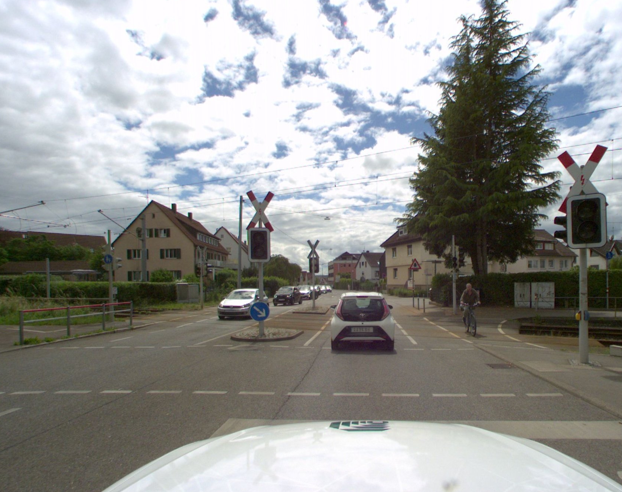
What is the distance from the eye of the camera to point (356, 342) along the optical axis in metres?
8.57

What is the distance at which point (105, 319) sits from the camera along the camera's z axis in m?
16.9

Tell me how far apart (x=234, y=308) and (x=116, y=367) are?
10259mm

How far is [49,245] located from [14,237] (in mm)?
12188

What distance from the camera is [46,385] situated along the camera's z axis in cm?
624

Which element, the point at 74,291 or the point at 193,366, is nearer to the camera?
the point at 193,366

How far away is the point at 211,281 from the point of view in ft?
163

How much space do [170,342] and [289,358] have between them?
4.79 m

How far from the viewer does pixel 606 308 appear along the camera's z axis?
13791 millimetres

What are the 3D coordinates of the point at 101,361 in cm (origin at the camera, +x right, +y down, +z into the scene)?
(-450, 252, 823)

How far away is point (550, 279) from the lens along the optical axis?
18.0m

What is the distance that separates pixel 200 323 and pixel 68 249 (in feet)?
203

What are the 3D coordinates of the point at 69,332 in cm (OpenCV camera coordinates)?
(-825, 304, 1339)

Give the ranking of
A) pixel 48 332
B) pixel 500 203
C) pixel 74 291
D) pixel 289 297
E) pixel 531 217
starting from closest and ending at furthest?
1. pixel 48 332
2. pixel 500 203
3. pixel 531 217
4. pixel 289 297
5. pixel 74 291

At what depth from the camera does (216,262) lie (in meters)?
51.9

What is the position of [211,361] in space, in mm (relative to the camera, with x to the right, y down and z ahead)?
(-2053, 2404, 7639)

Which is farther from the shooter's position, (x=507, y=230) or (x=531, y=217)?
(x=507, y=230)

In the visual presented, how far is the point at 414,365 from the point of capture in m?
6.76

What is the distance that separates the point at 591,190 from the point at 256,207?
8427 millimetres

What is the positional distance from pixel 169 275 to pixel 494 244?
124 ft

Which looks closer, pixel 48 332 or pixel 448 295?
pixel 48 332

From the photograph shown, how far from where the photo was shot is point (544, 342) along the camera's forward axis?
31.0ft

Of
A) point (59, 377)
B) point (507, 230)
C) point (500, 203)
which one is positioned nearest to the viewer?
point (59, 377)
